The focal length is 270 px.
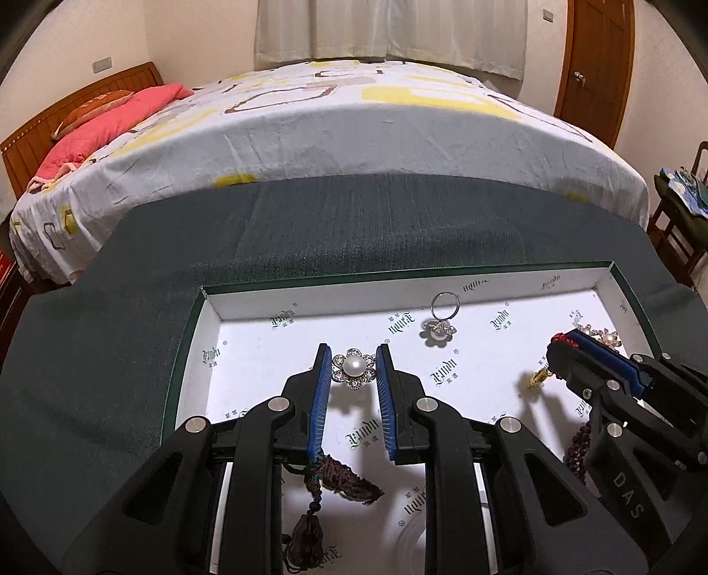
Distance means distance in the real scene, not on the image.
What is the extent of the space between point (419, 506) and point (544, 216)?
340mm

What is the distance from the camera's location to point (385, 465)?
11.7 cm

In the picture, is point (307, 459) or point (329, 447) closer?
point (307, 459)

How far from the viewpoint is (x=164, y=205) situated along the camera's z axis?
0.337 m

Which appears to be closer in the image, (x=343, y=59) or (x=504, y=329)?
(x=504, y=329)

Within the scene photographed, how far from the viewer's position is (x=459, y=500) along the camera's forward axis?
4.3 cm

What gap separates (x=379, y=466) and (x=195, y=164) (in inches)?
17.99

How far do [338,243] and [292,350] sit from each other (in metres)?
0.119

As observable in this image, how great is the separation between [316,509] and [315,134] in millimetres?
394

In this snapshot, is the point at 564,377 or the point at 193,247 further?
the point at 193,247

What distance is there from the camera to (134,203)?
37.5cm

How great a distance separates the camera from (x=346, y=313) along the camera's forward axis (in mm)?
177

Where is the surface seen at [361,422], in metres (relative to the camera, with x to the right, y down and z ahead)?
(0.004, 0.073, 0.133)

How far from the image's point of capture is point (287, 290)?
0.161 metres

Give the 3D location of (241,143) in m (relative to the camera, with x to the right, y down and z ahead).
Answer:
(-0.166, -0.209, 0.339)

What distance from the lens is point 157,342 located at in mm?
167

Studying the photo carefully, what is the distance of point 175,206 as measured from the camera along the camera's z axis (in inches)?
12.89

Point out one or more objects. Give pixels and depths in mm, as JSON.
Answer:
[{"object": "brown tassel", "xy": [336, 482], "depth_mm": 107}, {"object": "pearl flower brooch", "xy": [354, 369], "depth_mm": 125}, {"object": "white box tray", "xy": [213, 310], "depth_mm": 164}]
